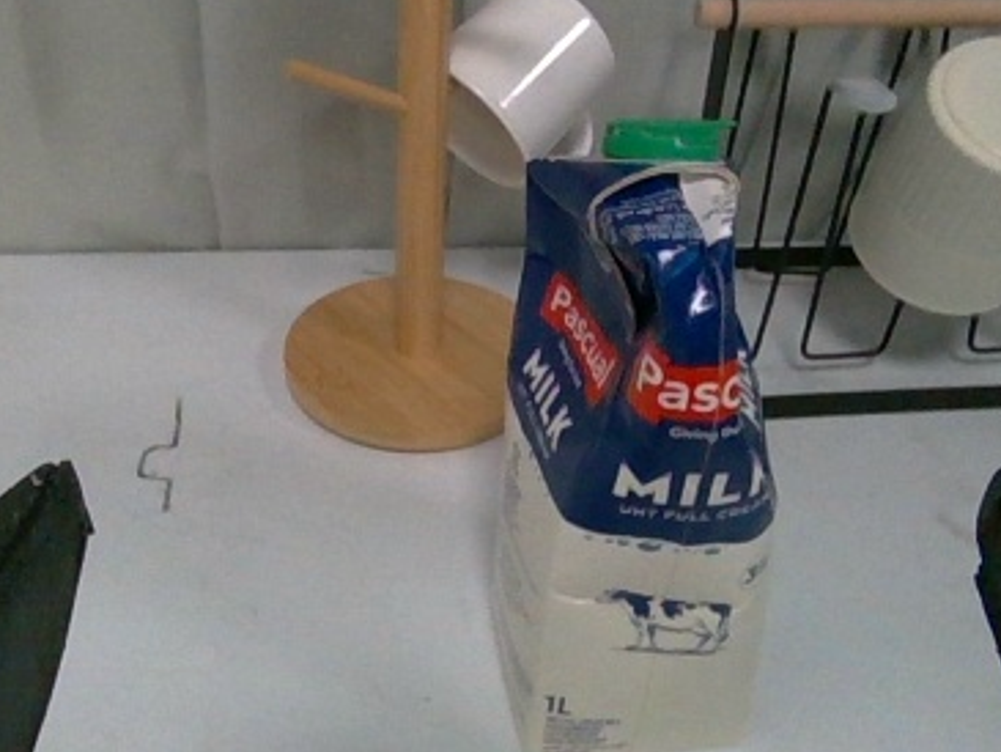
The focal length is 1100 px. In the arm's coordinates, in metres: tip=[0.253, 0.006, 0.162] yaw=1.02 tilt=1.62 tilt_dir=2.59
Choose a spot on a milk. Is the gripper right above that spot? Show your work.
Milk: at (640, 500)
Where the gripper would land: below the picture
Error right in the picture ≈ 0.056 m
Error up in the picture ≈ 0.141 m
Picture right, in the arm's axes = (cos(yaw), sin(yaw)) = (cos(1.02), sin(1.02)) = (0.523, 0.852)
Picture up, in the arm's axes = (-sin(yaw), cos(yaw)) = (-0.852, 0.523)
Move = error right × picture right + error up × picture up = 0.056 × (0.523, 0.852) + 0.141 × (-0.852, 0.523) = (-0.091, 0.121) m
New position = tip + move = (0.253, 0.006) + (-0.091, 0.121) = (0.162, 0.127) m
Length of the move = √((-0.091)² + 0.121²) = 0.151 m
Lined up (within 0.02 m)? 0.151 ≥ 0.02, so no
